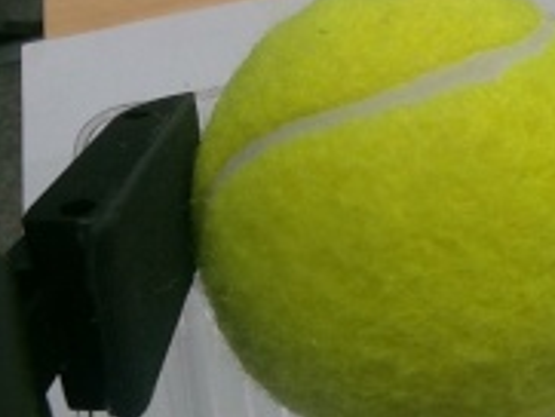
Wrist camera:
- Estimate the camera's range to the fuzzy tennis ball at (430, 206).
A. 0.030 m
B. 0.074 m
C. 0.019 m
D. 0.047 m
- B. 0.074 m
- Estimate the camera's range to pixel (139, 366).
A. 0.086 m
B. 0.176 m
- A. 0.086 m
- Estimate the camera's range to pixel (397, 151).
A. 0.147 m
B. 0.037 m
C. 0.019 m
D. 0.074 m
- D. 0.074 m
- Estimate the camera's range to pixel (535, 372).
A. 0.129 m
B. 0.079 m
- B. 0.079 m
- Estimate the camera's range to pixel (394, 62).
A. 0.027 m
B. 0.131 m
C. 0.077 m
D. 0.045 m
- C. 0.077 m
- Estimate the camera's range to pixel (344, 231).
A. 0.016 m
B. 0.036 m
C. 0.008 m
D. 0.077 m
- D. 0.077 m
